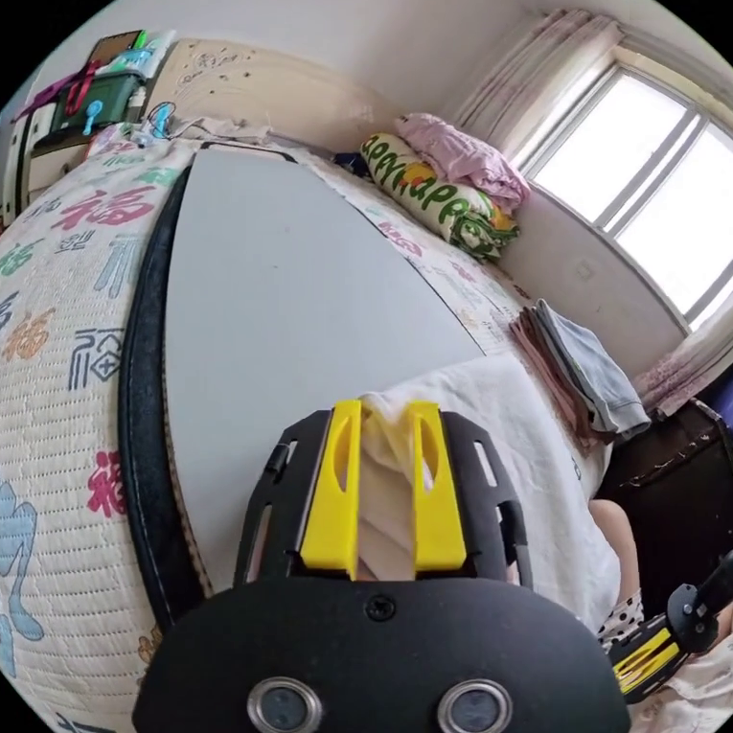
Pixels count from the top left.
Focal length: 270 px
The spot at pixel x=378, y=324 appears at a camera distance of 60.4 centimetres.
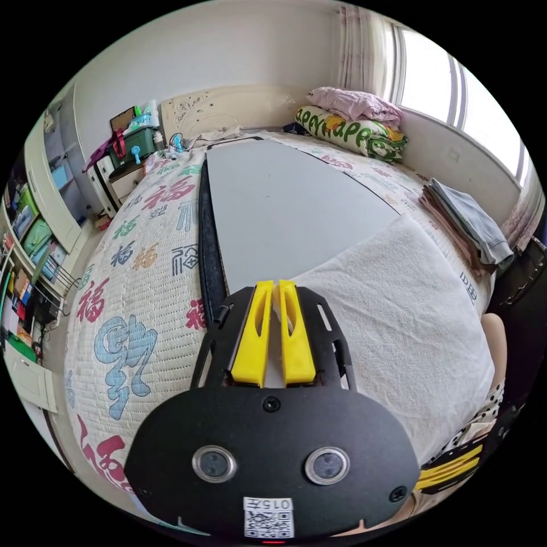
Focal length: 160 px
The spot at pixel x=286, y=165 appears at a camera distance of 83.9 centimetres.
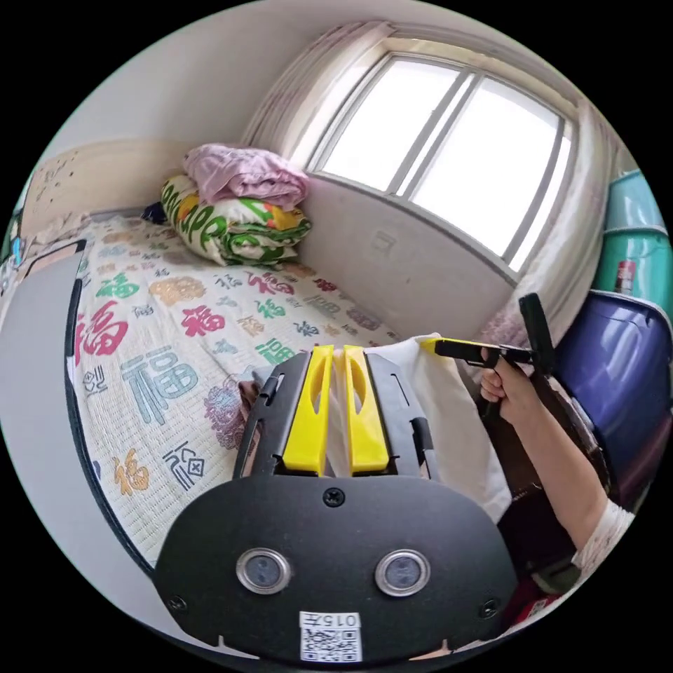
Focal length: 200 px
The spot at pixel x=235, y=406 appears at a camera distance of 56.1 centimetres.
